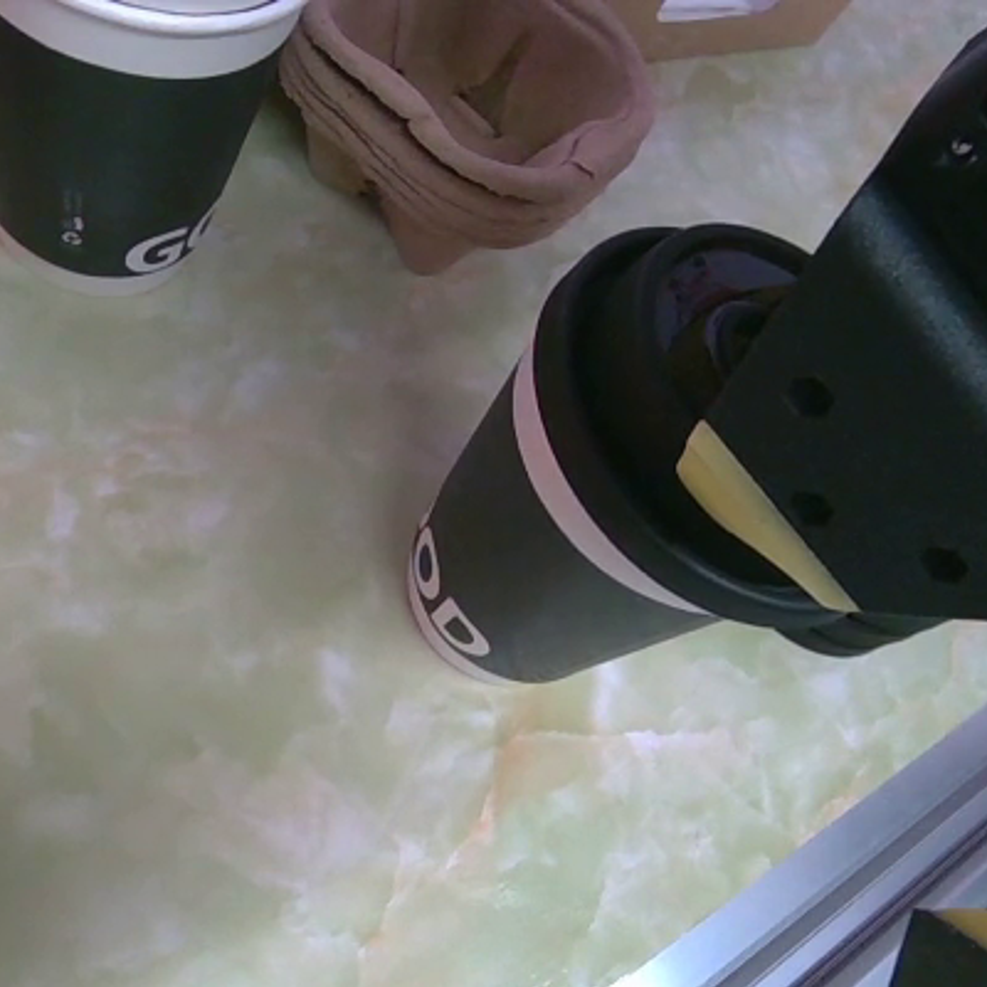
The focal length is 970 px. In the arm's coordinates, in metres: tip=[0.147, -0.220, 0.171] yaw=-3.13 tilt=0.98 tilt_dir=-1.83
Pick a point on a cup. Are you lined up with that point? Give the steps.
Cup: pixel (566, 553)
Where the gripper would land if it went straight down: (178, 964)
Offset right in the image: about 0.056 m
Offset up in the image: about 0.076 m
Image right, in the arm's axes = (cos(yaw), sin(yaw)) = (cos(-3.13), sin(-3.13)) = (-1.000, -0.012)
Image up, in the arm's axes = (-sin(yaw), cos(yaw)) = (0.012, -1.000)
Move = offset right * image right + offset up * image up = 0.056 * (-1.000, -0.012) + 0.076 * (0.012, -1.000) = (-0.055, -0.077) m
New position = tip + move = (0.147, -0.220) + (-0.055, -0.077) = (0.092, -0.297) m
Distance to move = sqrt((-0.055)^2 + (-0.077)^2) = 0.095 m
Lined up (within 0.02 m)? 0.095 >= 0.02, so no
